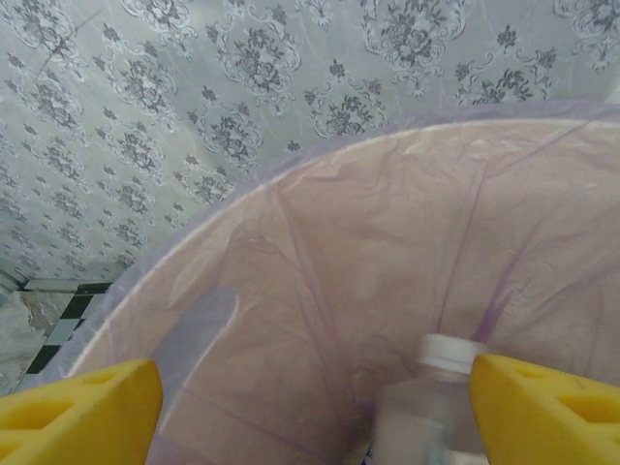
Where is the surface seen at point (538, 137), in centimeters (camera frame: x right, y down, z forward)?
(9.2, -3.9, 15.3)

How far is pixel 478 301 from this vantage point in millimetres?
237

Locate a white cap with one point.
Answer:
(449, 352)

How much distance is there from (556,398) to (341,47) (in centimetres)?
26.3

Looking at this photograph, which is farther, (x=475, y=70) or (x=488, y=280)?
(x=475, y=70)

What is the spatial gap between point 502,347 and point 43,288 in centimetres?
75.1

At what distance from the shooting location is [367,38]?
0.864ft

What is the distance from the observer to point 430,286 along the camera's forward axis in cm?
23.6

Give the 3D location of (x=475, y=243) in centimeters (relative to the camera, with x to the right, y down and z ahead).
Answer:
(8.9, 0.6, 20.4)

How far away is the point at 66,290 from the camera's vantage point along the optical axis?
25.84 inches

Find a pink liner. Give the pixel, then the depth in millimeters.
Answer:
[387,242], 210 millimeters

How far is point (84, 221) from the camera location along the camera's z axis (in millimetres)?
526

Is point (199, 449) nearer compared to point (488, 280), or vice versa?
point (199, 449)

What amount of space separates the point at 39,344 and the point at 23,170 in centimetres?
28.2

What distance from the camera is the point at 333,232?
7.78 inches

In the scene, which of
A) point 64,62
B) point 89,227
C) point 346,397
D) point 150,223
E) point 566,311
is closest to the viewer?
point 566,311

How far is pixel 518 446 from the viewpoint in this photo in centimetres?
7.4

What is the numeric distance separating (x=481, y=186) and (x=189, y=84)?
258mm

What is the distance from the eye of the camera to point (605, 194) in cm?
15.5
